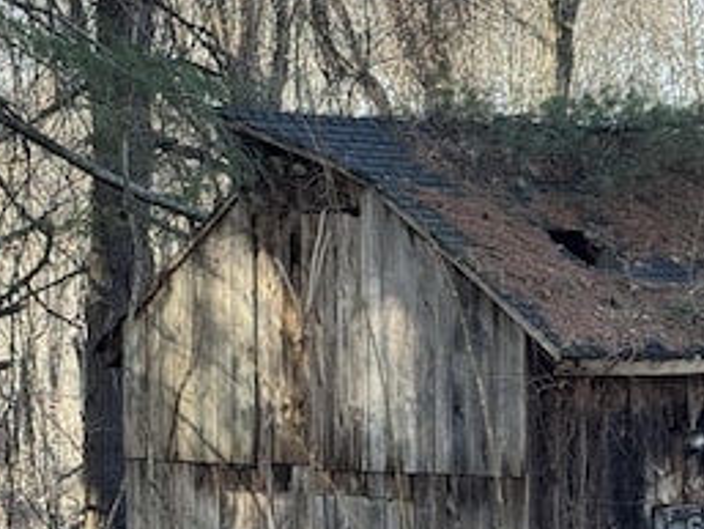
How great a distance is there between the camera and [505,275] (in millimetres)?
11345

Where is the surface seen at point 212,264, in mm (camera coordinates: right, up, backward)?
(-889, -4, -13144)

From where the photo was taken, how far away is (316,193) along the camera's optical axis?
12.5 metres

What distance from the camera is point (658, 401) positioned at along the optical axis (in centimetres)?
1162

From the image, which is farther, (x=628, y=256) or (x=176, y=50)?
(x=176, y=50)

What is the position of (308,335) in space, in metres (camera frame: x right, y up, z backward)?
(-0.27, -0.44, -12.50)

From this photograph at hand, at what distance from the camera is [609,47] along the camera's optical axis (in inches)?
1118

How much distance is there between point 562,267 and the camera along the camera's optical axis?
1180 cm

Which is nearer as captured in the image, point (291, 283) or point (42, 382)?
point (291, 283)

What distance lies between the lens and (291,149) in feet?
40.3

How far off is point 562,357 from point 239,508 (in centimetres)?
302

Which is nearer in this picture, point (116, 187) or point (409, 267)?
point (409, 267)

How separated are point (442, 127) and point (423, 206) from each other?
4.24 feet

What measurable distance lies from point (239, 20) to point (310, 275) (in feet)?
18.7

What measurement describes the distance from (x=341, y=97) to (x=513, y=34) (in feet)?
28.6

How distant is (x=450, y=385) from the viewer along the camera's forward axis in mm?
11616

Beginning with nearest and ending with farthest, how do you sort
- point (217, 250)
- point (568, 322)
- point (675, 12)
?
point (568, 322), point (217, 250), point (675, 12)

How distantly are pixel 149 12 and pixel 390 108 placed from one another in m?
1.91

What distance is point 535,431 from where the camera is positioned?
11214 millimetres

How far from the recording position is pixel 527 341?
11.2 metres

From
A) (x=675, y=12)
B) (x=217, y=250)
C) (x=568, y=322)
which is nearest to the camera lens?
(x=568, y=322)

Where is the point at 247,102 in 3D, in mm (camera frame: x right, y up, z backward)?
(-653, 1019, -13088)

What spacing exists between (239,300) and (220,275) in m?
0.22
